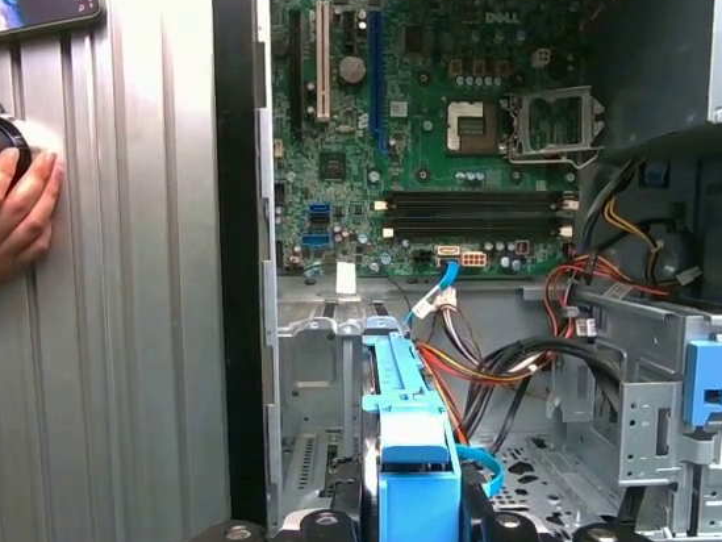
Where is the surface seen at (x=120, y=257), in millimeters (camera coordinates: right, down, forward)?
(-199, -11, 432)

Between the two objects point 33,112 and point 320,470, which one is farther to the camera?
point 33,112

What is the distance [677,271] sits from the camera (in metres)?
0.427

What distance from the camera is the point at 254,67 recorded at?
0.844 feet

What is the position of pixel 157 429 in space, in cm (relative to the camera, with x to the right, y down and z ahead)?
(-17.6, 13.7, 44.3)

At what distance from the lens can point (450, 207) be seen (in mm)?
413

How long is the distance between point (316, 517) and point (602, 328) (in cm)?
32.5

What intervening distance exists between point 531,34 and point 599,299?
21.0 centimetres

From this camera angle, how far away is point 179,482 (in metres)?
0.447

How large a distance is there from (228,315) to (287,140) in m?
0.193

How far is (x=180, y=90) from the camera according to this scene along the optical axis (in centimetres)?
42.4

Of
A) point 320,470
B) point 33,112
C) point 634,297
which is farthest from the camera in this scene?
point 33,112

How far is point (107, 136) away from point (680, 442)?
0.460 m

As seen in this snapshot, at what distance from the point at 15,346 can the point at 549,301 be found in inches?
17.65

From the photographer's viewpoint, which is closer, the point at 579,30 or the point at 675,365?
the point at 675,365

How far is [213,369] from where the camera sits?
44.1 cm

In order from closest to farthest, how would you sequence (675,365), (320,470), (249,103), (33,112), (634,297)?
(249,103) → (675,365) → (320,470) → (634,297) → (33,112)

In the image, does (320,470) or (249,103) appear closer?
(249,103)

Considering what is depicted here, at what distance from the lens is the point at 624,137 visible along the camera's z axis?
36.4 cm

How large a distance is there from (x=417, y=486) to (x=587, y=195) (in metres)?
0.365

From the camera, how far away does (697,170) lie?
432 mm

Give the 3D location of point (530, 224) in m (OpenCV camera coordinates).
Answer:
(0.136, -0.037, 0.416)

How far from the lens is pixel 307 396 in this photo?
442 millimetres
